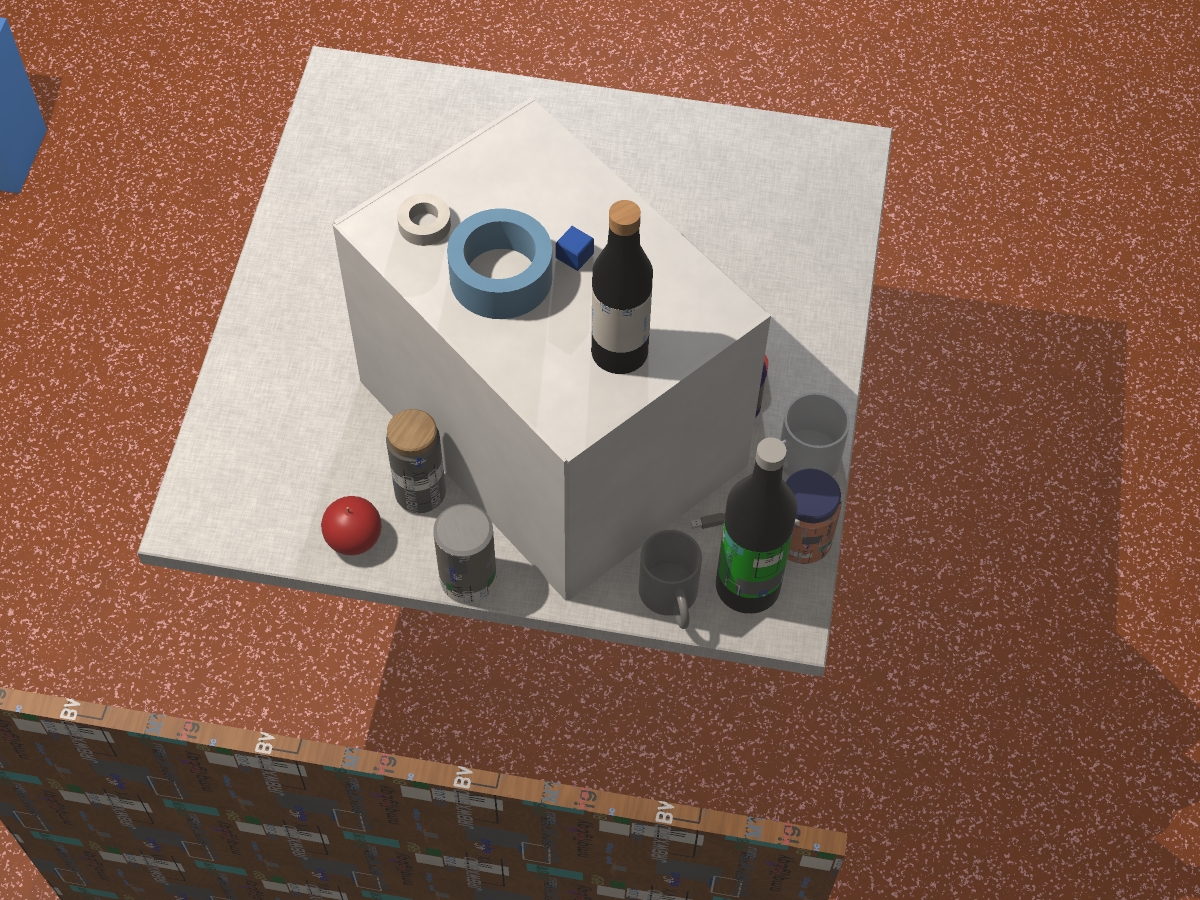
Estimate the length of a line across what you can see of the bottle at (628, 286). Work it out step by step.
Physical size ~ 5.8 cm
Edges: (592, 286), (651, 287)
Size in the image = sqrt((651 - 592)**2 + (287 - 286)**2) = 59 px
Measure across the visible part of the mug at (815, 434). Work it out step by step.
Physical size ~ 9.2 cm
Edges: (815, 393), (815, 468)
Size in the image = 468 - 393 = 75 px
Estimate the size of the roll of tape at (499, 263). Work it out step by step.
Physical size ~ 12.0 cm
Edges: (497, 209), (502, 318)
Size in the image = sqrt((502 - 497)**2 + (318 - 209)**2) = 109 px
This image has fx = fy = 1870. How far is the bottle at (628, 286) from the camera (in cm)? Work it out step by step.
Distance from the camera = focal length * physical size / size in the image = 1870 * 5.8 / 59 = 183.8 cm
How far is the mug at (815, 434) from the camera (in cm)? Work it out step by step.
Distance from the camera = focal length * physical size / size in the image = 1870 * 9.2 / 75 = 229.4 cm
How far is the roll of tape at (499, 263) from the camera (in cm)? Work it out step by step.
Distance from the camera = focal length * physical size / size in the image = 1870 * 12.0 / 109 = 205.9 cm
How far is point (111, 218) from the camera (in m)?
3.311
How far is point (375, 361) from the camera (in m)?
2.211
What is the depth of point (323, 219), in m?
2.441
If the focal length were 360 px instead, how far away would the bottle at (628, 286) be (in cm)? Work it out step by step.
Distance from the camera = focal length * physical size / size in the image = 360 * 5.8 / 59 = 35.4 cm
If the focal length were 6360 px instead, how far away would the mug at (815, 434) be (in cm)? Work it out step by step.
Distance from the camera = focal length * physical size / size in the image = 6360 * 9.2 / 75 = 780.2 cm
